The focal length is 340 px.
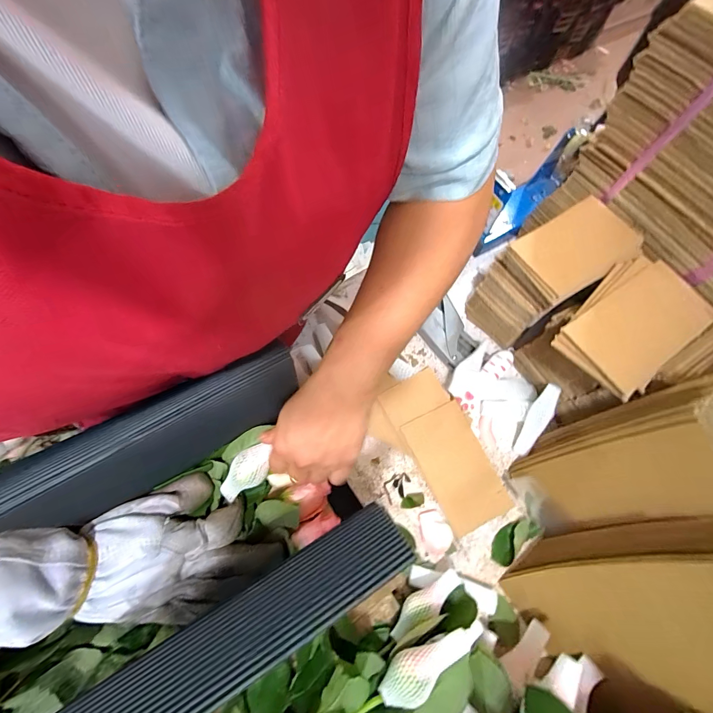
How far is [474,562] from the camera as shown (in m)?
0.383

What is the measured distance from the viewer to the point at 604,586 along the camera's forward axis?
30.1cm

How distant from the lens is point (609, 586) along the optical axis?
0.298 m

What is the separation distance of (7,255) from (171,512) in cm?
29.2

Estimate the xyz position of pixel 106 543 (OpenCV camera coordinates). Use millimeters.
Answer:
(-207, 155, 285)

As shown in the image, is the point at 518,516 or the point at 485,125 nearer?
the point at 485,125

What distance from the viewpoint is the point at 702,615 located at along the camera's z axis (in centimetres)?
24.2

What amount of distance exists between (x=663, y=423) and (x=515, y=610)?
0.810 ft

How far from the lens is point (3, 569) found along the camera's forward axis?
232 millimetres

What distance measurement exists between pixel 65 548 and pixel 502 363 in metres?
0.478

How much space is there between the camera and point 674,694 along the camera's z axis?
273mm

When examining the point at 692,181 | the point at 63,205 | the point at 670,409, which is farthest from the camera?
the point at 692,181

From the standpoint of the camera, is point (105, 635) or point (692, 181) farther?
point (692, 181)

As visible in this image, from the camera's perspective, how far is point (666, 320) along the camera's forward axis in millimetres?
354

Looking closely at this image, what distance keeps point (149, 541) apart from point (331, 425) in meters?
0.183

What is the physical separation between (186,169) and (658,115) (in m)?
0.453

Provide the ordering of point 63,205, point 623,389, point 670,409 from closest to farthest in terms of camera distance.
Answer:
point 63,205
point 670,409
point 623,389

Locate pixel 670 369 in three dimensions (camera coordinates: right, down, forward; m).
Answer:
(0.294, 0.013, 0.322)

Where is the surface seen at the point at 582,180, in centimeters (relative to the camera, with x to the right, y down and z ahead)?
(27.8, -21.6, 42.5)

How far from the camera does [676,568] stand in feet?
0.814

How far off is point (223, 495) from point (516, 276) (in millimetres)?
389

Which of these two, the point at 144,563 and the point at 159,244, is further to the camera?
the point at 144,563

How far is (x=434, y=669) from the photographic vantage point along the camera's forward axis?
0.280 meters
